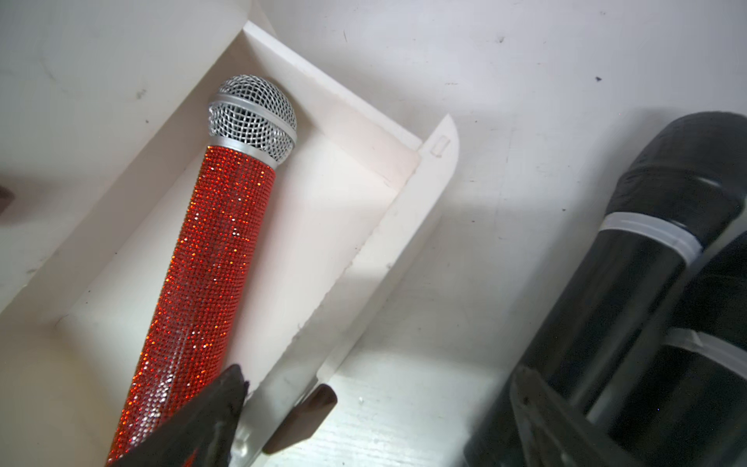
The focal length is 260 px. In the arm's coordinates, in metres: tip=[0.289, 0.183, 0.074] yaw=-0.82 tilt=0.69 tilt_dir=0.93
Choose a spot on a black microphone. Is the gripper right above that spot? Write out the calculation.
Black microphone: pixel (678, 197)
Where the gripper would land: (393, 345)
Gap right in the image ~ 0.131 m
Gap up in the image ~ 0.070 m
Image right, in the arm's axes = (cos(yaw), sin(yaw)) = (cos(-0.82), sin(-0.82)) = (0.682, -0.731)
Image up, in the arm's axes = (-sin(yaw), cos(yaw)) = (0.731, 0.682)
Move = gap right * image right + gap up * image up = 0.131 * (0.682, -0.731) + 0.070 * (0.731, 0.682) = (0.141, -0.048) m
New position = tip + move = (0.289, 0.183) + (0.141, -0.048) = (0.430, 0.135) m
Length of the move = sqrt(0.141**2 + (-0.048)**2) = 0.149 m
Lined up (within 0.02 m)? 0.149 >= 0.02, so no
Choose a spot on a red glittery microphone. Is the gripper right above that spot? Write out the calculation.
Red glittery microphone: pixel (253, 117)
Where the gripper would land: (393, 345)
Gap right in the image ~ -0.076 m
Gap up in the image ~ 0.120 m
Image right, in the arm's axes = (cos(yaw), sin(yaw)) = (cos(-0.82), sin(-0.82)) = (0.682, -0.731)
Image up, in the arm's axes = (-sin(yaw), cos(yaw)) = (0.731, 0.682)
Move = gap right * image right + gap up * image up = -0.076 * (0.682, -0.731) + 0.120 * (0.731, 0.682) = (0.036, 0.137) m
New position = tip + move = (0.289, 0.183) + (0.036, 0.137) = (0.325, 0.320) m
Length of the move = sqrt(0.036**2 + 0.137**2) = 0.142 m
Lined up (within 0.02 m)? 0.142 >= 0.02, so no
